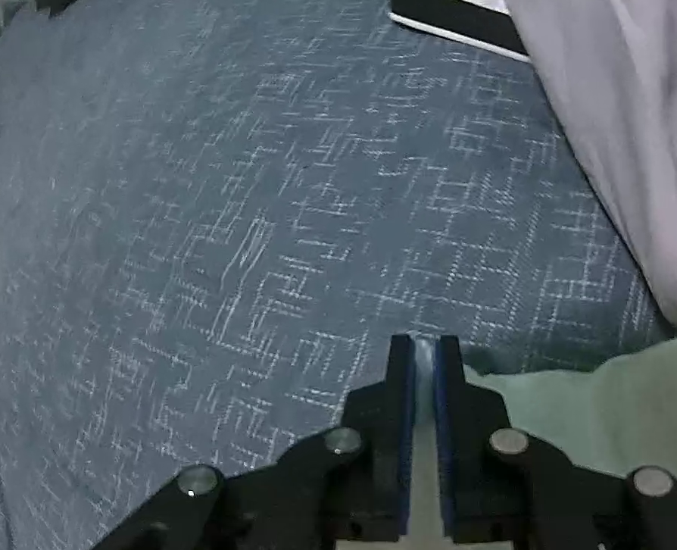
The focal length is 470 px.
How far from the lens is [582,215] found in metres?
0.130

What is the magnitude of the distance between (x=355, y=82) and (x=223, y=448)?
0.153 meters

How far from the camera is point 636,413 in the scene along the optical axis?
8.6 centimetres

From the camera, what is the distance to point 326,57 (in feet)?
0.664

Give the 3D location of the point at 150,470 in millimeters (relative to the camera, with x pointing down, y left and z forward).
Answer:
(72, 72, 151)

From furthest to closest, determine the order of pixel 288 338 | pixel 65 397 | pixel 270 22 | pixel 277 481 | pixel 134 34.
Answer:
pixel 134 34
pixel 270 22
pixel 65 397
pixel 288 338
pixel 277 481

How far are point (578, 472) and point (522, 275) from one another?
0.245 feet

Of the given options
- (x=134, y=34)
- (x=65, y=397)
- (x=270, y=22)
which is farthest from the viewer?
(x=134, y=34)

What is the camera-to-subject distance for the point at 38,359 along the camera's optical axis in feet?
0.655

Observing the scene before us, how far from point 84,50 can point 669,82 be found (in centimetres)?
43.5

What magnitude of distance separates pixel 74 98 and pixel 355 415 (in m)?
0.337

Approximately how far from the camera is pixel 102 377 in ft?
0.580

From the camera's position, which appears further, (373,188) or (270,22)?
(270,22)

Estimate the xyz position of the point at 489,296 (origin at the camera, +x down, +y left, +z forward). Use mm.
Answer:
(7, -44, 132)

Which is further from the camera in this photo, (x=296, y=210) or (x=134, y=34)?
(x=134, y=34)

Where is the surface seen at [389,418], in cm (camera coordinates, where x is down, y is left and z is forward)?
(3.0, -1.0, 9.3)

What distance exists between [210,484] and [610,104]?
13.0 centimetres

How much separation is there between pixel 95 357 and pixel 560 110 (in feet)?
0.674

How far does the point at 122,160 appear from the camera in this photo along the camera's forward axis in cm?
23.3

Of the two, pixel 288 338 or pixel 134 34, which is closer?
pixel 288 338

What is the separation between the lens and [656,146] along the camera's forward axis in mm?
91

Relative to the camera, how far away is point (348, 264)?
15.3 centimetres

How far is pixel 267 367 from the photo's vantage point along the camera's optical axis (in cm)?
15.0
